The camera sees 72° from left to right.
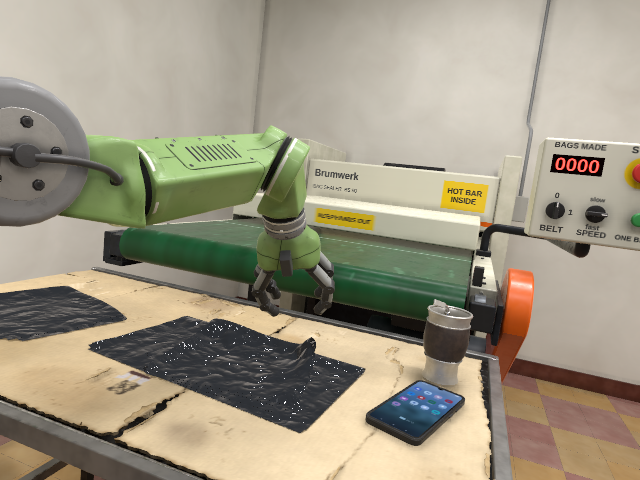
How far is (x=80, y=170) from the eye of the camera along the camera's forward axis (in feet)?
1.033

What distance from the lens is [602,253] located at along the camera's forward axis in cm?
266.6

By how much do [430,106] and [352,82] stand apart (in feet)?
1.905

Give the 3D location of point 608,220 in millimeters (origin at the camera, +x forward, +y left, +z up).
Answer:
(847, -557, 38)

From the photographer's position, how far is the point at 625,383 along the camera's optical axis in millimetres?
2667

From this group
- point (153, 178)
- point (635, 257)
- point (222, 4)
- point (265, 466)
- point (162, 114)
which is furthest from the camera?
point (222, 4)

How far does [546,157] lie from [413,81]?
7.500ft

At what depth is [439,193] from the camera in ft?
7.419

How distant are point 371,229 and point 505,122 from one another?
179.4 centimetres

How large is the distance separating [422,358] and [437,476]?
0.347m

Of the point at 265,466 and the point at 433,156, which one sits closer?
the point at 265,466

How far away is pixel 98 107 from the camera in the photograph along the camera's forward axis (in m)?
2.048

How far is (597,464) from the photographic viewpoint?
76.22 inches

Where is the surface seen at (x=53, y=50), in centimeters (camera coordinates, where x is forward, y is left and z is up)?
(180.2, 109.4, 77.8)

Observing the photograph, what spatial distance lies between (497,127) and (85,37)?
2.346 metres

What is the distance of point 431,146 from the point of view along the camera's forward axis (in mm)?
2959

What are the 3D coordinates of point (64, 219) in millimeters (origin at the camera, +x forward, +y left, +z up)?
(1970, 1146, 92)

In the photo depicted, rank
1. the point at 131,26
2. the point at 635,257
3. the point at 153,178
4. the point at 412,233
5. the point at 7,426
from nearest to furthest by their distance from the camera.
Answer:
the point at 153,178
the point at 7,426
the point at 412,233
the point at 131,26
the point at 635,257

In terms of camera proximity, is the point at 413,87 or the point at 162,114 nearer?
the point at 162,114

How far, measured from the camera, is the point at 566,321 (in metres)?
2.762

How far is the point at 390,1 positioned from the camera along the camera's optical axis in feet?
9.767

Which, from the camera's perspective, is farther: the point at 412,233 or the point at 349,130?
the point at 349,130

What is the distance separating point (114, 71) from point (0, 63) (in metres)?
0.543
